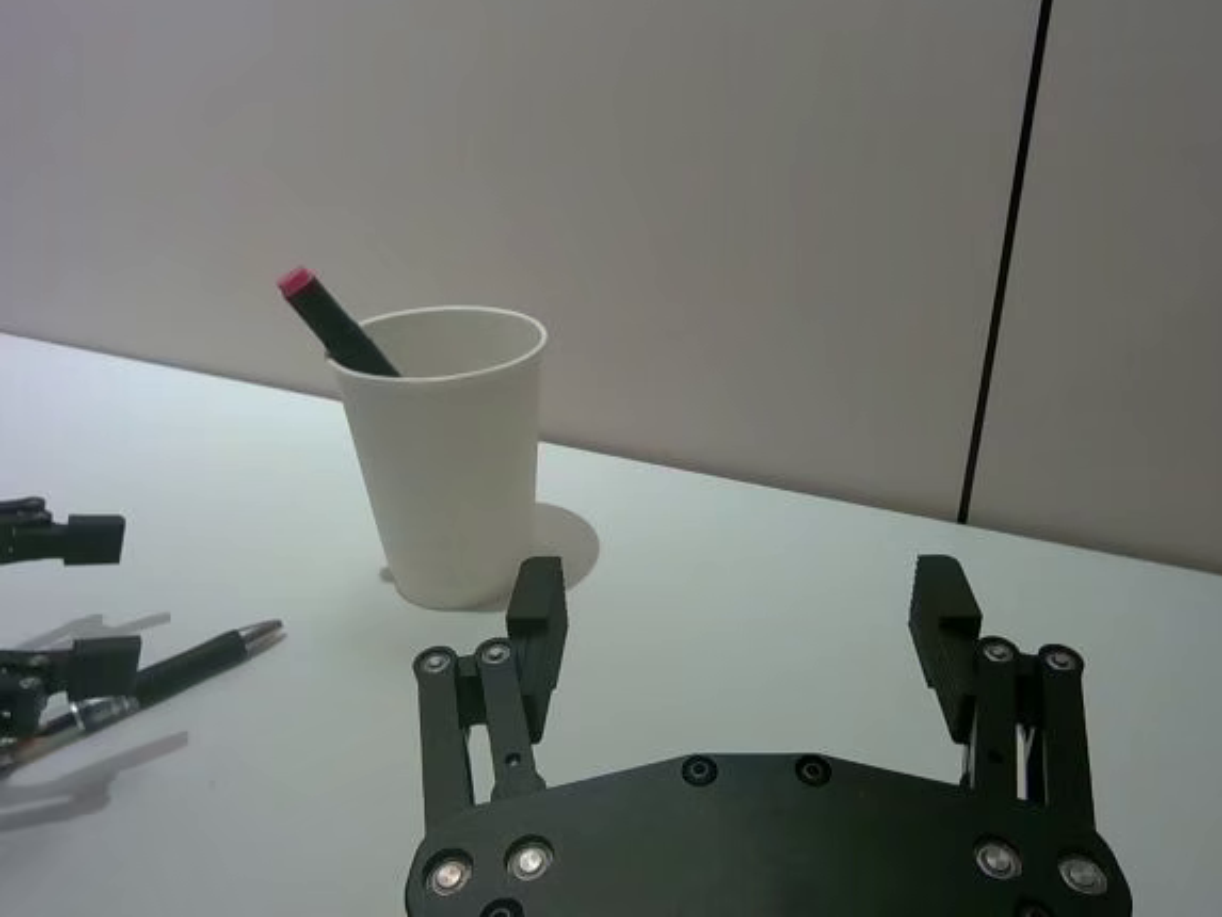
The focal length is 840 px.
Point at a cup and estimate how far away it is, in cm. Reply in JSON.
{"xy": [455, 459], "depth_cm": 32.1}
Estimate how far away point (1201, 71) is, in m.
0.327
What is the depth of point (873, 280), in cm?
40.7
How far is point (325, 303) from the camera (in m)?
0.310
